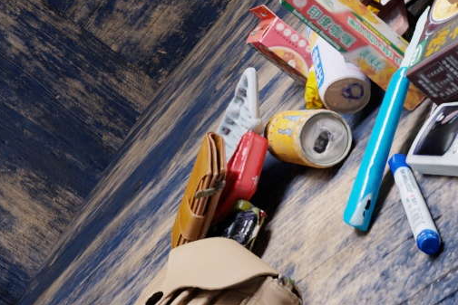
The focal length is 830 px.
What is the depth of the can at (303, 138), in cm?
87.4
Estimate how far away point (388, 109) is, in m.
0.690
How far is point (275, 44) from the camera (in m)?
1.121
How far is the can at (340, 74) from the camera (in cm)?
88.5
